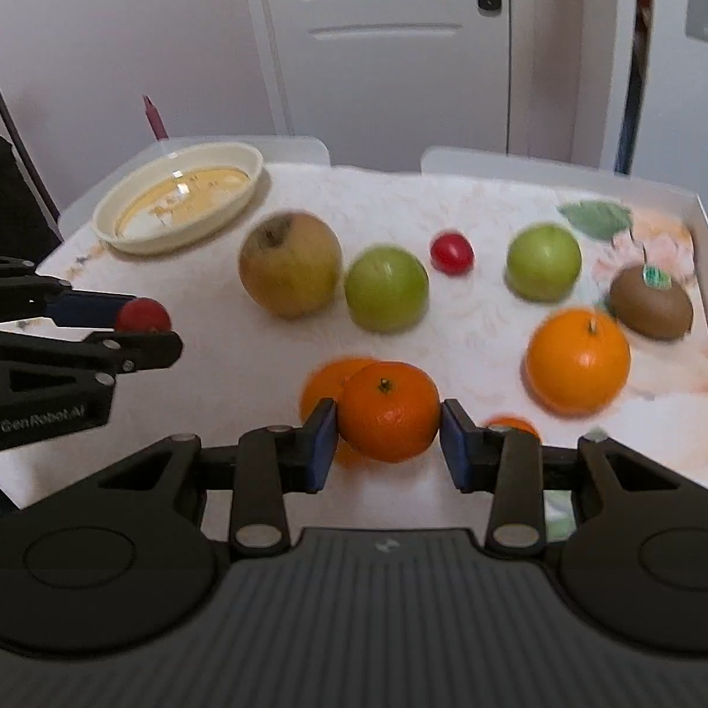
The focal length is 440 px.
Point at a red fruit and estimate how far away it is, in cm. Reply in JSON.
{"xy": [143, 313], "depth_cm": 18.4}
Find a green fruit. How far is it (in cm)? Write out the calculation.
Position in the image: (387, 284)
Endpoints: (386, 245), (386, 332)
Apparent size = 332 - 245 = 87 px
True size ~ 5.4 cm
Depth = focal length * true size / apparent size = 440 * 5.4 / 87 = 27.3 cm
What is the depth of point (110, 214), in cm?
41.5
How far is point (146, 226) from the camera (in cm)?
41.3
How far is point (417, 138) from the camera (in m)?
1.316
